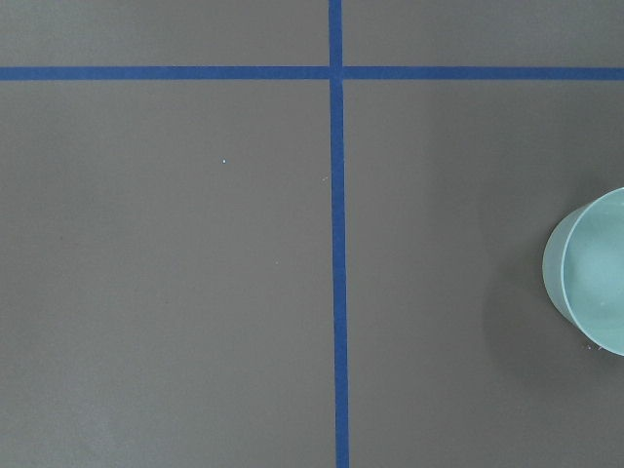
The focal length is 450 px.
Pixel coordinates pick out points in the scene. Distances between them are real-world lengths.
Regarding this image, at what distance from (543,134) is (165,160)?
291 mm

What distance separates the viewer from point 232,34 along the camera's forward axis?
0.341 metres

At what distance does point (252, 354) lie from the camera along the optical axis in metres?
0.345

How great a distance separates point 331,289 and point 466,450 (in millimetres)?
165

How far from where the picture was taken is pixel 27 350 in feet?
1.113

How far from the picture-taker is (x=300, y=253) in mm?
345

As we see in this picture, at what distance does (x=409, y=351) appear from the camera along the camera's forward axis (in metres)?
0.350

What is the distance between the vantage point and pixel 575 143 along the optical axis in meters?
0.352

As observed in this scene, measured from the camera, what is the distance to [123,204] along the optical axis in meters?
0.340

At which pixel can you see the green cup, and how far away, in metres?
(589,274), 0.350 metres

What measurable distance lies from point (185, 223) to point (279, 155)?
88mm

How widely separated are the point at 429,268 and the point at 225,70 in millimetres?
216

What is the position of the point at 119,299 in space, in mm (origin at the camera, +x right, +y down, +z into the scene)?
(-145, 48, 341)

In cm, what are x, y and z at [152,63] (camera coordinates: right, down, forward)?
(-12.0, -12.9, 33.9)

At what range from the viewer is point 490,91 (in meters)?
0.349
